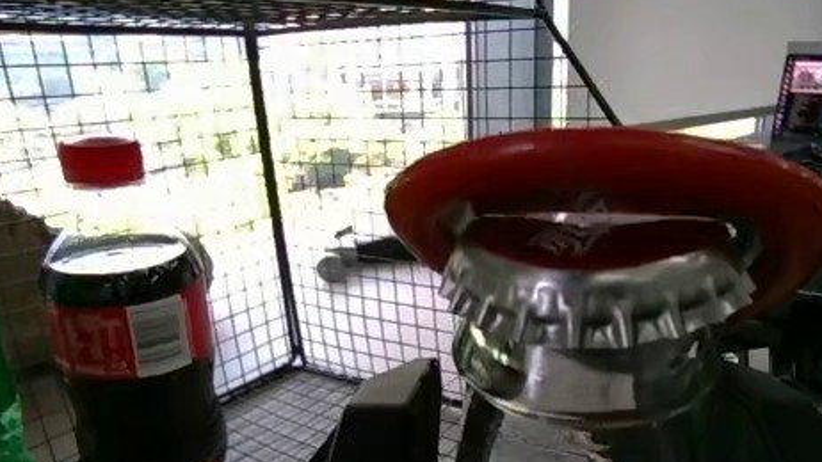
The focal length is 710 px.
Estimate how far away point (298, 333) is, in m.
0.47
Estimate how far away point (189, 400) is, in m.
0.30
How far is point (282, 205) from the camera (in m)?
0.45
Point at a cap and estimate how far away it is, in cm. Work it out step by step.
Position in the image: (100, 160)
Opposite edges: (100, 137), (100, 187)
Size in the image = 187 - 137 = 50 px
True size ≈ 1.9 cm
Distance = focal length * true size / size in the image = 710 * 1.9 / 50 = 27.0 cm
